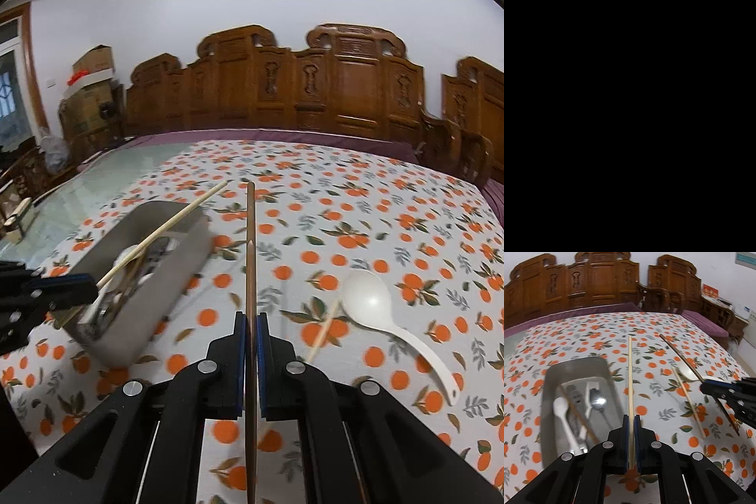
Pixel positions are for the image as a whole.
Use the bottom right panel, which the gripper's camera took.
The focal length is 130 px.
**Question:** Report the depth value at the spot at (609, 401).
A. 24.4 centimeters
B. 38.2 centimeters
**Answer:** A

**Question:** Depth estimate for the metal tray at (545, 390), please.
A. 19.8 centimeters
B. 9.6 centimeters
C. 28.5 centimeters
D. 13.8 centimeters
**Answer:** A

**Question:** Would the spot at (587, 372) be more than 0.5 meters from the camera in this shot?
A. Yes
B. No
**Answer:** B

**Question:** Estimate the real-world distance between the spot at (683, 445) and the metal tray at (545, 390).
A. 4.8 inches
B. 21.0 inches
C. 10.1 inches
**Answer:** C

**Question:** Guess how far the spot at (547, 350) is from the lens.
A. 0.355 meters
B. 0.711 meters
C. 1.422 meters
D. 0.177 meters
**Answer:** A

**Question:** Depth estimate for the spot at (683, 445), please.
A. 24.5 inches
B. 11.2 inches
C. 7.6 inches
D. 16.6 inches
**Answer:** C

